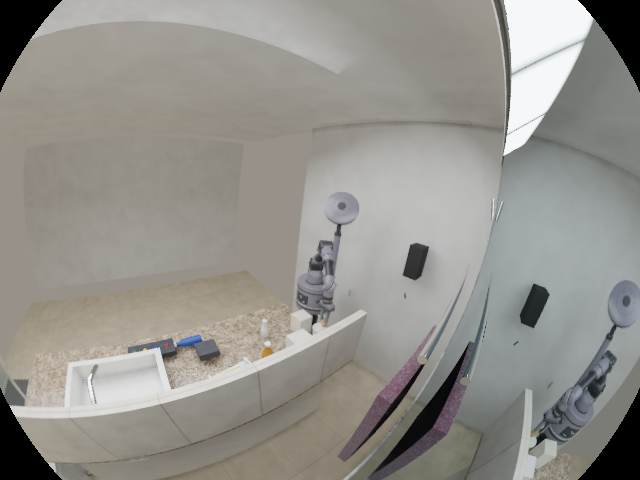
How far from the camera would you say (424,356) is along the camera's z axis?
1.379 feet

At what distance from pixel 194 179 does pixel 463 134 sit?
4.30 metres

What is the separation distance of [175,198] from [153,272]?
158.9 cm

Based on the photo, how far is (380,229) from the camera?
192.5 centimetres

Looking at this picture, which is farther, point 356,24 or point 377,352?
point 377,352

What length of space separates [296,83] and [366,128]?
0.95m

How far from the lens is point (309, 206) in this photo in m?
2.60

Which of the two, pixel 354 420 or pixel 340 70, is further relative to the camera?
pixel 354 420

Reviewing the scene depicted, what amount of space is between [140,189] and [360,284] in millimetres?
4027

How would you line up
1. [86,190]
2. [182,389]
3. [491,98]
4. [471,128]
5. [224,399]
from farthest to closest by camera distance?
[86,190] > [471,128] > [491,98] > [224,399] > [182,389]

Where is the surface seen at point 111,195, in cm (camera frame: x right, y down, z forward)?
(-374.2, -79.9, 243.8)

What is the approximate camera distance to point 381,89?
109.7 centimetres

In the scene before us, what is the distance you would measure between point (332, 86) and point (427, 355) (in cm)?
153.3

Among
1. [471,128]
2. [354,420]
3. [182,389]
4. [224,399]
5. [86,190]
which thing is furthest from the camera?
[86,190]

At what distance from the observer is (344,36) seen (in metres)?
0.62

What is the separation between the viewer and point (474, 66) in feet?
1.78

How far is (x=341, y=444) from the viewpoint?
4.005 ft

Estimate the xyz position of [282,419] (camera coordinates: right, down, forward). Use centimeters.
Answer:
(-29.8, 142.5, 124.6)

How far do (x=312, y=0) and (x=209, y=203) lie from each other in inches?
165.59

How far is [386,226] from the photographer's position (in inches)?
73.85

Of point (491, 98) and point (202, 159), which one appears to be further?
point (202, 159)

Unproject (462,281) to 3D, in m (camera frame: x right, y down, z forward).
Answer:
(0.734, 0.214, 0.910)

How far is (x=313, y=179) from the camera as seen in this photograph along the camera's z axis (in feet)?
8.21
